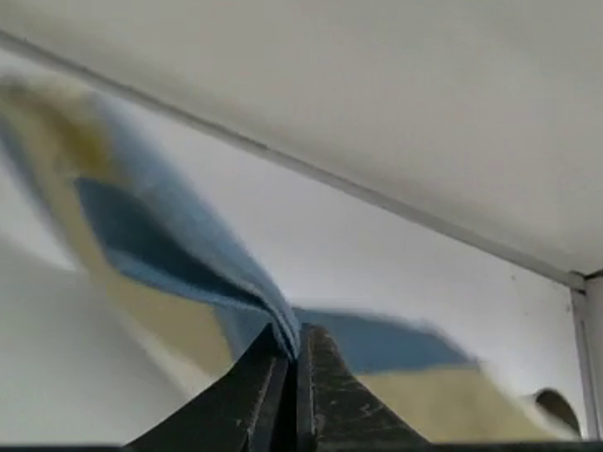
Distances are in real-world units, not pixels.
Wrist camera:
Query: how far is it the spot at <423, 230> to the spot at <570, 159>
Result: About 16.9 centimeters, straight-line.
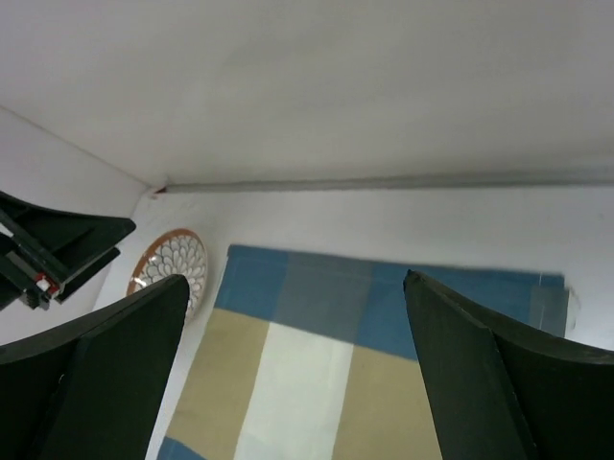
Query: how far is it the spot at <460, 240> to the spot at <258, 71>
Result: About 29.4 centimeters, straight-line.
